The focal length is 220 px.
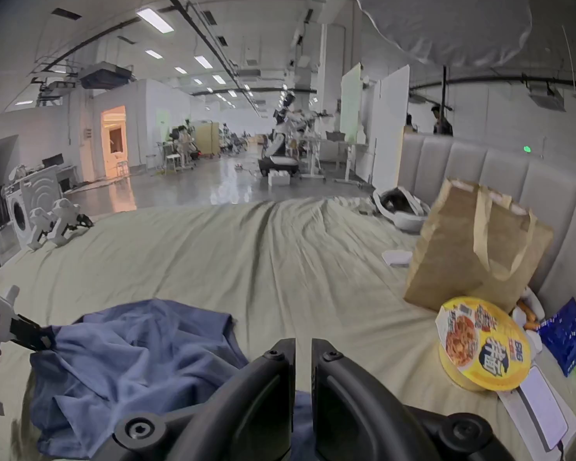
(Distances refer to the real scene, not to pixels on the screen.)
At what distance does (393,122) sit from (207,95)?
629.1 cm

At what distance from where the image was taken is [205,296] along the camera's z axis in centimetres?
39.1

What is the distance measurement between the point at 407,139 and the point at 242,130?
6.665 m

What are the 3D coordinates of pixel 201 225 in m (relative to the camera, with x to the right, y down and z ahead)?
(-0.285, -0.019, 0.695)

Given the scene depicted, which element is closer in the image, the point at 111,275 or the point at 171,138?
the point at 111,275

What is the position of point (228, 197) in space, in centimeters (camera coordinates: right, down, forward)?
(-81.9, -45.3, 295.6)

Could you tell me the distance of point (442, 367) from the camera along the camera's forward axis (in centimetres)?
23.3

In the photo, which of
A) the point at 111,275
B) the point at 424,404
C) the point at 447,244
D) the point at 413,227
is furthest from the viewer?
the point at 413,227

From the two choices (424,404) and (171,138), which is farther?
(171,138)

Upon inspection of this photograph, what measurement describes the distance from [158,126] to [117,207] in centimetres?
406.0

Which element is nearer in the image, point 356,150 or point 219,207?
point 219,207

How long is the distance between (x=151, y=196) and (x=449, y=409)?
13.465ft

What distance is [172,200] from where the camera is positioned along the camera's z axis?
302.1cm

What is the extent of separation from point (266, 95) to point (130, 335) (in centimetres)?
735.0

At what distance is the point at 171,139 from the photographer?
539.7 centimetres

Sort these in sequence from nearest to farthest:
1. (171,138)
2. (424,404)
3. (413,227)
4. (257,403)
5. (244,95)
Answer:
(257,403), (424,404), (413,227), (171,138), (244,95)

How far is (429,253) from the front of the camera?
31.2cm

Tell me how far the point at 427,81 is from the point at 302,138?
254.91 inches

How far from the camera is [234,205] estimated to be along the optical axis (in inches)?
35.16

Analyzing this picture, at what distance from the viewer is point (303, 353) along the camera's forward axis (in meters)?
0.283

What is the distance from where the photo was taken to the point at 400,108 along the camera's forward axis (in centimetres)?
214.3

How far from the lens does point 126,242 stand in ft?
1.939

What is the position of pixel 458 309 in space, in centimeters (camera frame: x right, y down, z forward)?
(27.4, 12.3, 27.0)
